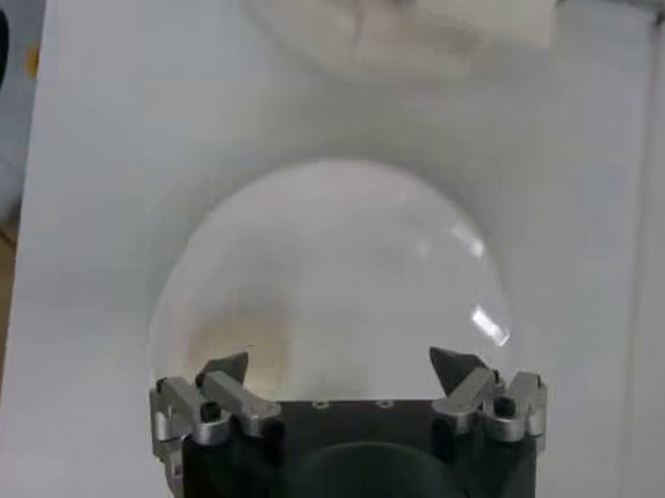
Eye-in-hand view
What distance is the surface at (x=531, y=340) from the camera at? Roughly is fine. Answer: approx. 44 cm
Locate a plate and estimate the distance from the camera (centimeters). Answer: (x=332, y=244), 38 cm
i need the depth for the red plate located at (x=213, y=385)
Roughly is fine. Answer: not found
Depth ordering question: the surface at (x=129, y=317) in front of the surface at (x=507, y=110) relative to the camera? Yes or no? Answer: yes
